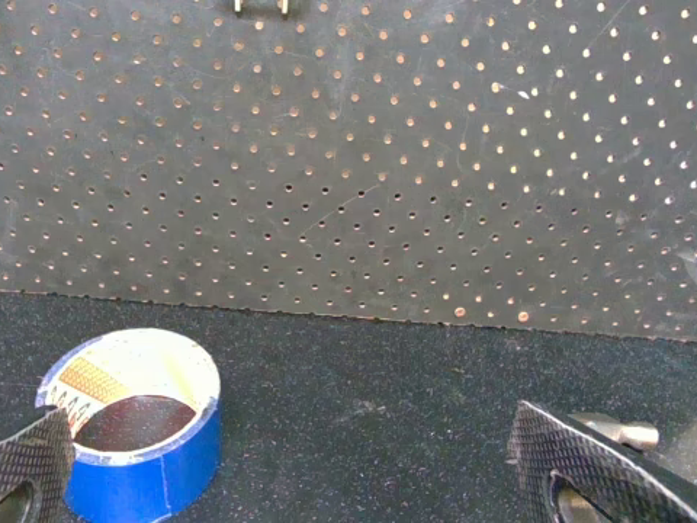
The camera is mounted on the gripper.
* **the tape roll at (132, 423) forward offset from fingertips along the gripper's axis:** 13 cm.
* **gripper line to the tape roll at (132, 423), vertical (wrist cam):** Down by 14 cm.
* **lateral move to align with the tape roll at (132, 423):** Left by 10 cm.
